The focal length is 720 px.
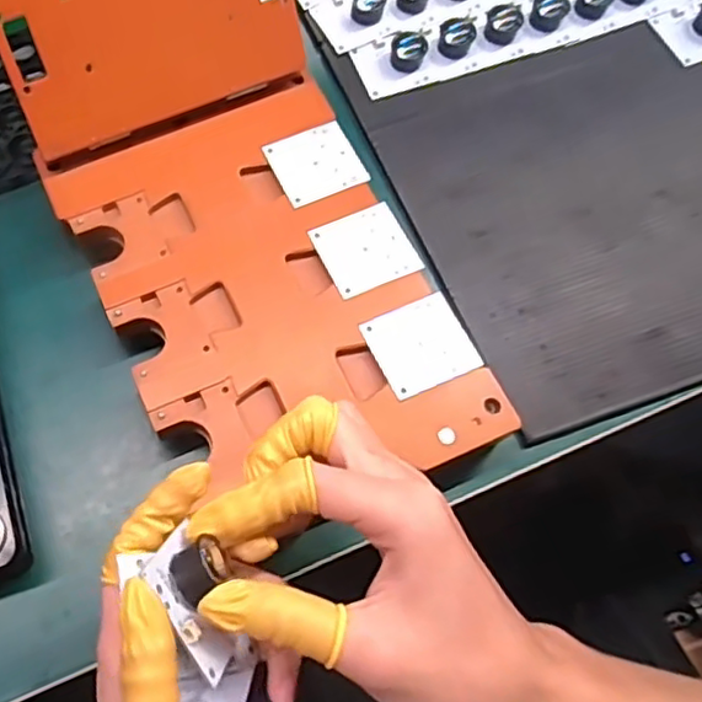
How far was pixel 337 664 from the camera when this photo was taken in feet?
0.807

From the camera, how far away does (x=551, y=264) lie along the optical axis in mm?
437

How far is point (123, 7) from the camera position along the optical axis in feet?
1.164

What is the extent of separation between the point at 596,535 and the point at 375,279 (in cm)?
63.5

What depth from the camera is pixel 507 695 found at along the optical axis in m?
0.261

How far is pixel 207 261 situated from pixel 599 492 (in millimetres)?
693

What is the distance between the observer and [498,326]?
0.422 m

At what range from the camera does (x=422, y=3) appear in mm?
488

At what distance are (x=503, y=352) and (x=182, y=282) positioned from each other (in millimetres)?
181

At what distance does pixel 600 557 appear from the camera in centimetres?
89.4

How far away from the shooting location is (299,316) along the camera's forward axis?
373 mm

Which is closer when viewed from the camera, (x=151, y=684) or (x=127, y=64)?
(x=151, y=684)

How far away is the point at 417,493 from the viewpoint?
25.7 cm

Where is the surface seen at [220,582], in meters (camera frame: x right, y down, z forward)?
(-0.046, 0.080, 0.247)

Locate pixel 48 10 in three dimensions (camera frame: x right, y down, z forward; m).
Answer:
(-0.150, -0.171, 0.337)

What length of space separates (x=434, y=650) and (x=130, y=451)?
0.619 ft

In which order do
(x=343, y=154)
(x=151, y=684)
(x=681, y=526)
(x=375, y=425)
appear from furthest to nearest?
1. (x=681, y=526)
2. (x=343, y=154)
3. (x=375, y=425)
4. (x=151, y=684)

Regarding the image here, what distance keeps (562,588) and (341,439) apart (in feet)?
2.181

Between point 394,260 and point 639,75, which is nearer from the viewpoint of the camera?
point 394,260

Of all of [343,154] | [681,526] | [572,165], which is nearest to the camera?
[343,154]

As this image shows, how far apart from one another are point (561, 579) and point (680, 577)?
0.155 meters

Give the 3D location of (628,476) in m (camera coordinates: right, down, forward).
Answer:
(0.330, 0.152, 0.953)

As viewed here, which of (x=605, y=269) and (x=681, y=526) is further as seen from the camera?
(x=681, y=526)
